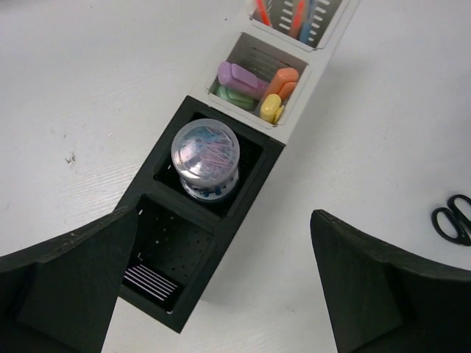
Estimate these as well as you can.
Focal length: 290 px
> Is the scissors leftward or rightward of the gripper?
right
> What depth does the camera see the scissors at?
about 0.375 meters
